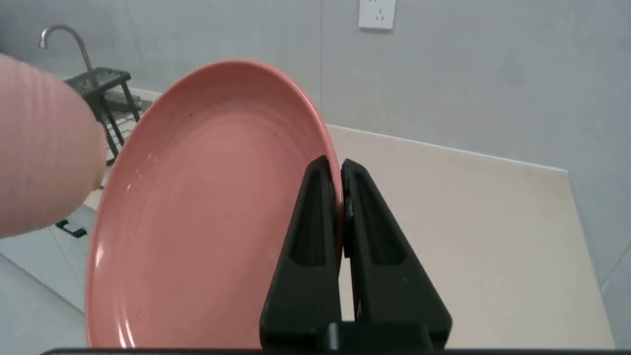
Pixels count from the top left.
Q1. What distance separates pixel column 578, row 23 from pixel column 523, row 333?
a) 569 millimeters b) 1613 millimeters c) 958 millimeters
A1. a)

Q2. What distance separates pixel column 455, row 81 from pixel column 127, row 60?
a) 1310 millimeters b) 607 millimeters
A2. a)

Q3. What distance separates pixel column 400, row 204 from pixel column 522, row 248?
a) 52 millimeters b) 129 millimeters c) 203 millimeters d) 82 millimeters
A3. c)

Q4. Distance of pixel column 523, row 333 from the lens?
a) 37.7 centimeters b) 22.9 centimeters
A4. a)

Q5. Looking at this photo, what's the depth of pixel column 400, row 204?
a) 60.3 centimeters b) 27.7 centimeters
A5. a)

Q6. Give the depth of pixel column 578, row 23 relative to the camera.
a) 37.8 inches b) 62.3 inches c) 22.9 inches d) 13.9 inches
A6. c)

